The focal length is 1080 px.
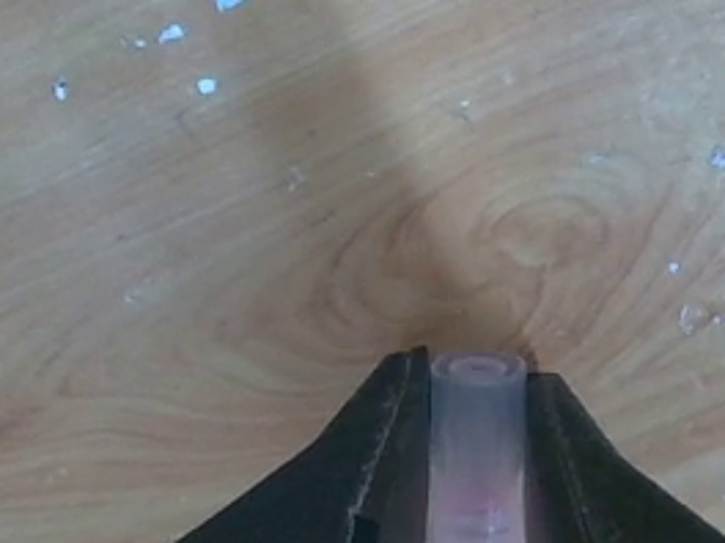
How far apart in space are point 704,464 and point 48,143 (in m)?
0.102

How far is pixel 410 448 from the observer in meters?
0.116

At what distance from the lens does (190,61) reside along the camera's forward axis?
0.452 ft

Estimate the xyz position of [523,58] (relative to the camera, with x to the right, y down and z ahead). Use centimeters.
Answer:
(2.1, -2.7, 13.7)

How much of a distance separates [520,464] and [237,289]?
0.047 m

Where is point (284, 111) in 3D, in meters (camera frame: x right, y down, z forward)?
(-0.010, -0.021, 0.140)

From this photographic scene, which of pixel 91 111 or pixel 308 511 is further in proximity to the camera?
pixel 91 111

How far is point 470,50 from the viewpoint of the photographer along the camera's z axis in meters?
0.137

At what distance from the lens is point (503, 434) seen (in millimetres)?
148

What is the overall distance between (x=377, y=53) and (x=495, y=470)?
6.0 cm

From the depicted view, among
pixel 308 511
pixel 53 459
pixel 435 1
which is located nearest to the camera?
pixel 308 511

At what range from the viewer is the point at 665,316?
14.8cm

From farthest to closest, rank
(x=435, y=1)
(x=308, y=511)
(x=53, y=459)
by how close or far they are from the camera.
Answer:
(x=53, y=459)
(x=435, y=1)
(x=308, y=511)

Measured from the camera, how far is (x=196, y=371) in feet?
0.498

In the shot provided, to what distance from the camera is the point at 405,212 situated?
14.4cm

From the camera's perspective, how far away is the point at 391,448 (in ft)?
0.358

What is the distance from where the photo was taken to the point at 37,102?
14.0 cm

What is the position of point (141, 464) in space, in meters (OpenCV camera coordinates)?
(-0.031, 0.027, 0.157)

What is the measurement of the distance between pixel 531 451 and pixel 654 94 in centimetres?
5.2

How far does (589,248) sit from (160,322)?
0.194 feet

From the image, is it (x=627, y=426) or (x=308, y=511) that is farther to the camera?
(x=627, y=426)
